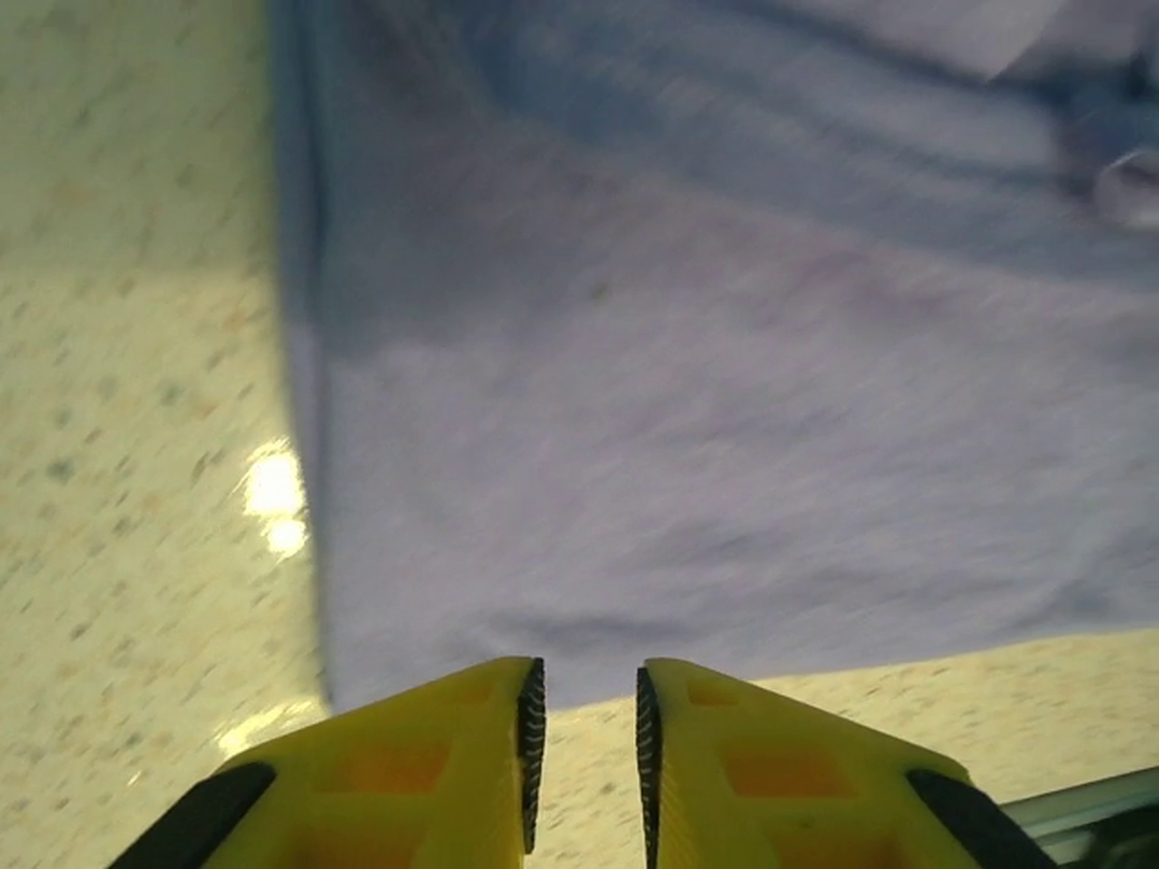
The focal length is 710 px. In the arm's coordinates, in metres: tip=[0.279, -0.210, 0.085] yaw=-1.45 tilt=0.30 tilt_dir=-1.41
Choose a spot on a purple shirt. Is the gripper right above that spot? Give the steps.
Purple shirt: at (689, 417)
Going straight down, the gripper lands at: (494, 446)
Error right in the image ≈ 0.047 m
Error up in the image ≈ 0.001 m
Image right, in the arm's axes = (cos(yaw), sin(yaw)) = (cos(-1.45), sin(-1.45)) = (0.121, -0.993)
Image up, in the arm's axes = (-sin(yaw), cos(yaw)) = (0.993, 0.121)
Move = error right × image right + error up × image up = 0.047 × (0.121, -0.993) + 0.001 × (0.993, 0.121) = (0.007, -0.047) m
Target = tip + move = (0.279, -0.210) + (0.007, -0.047) = (0.286, -0.257) m
Distance to move = √(0.007² + (-0.047)²) = 0.048 m
Lined up (within 0.02 m)? 0.048 ≥ 0.02, so no
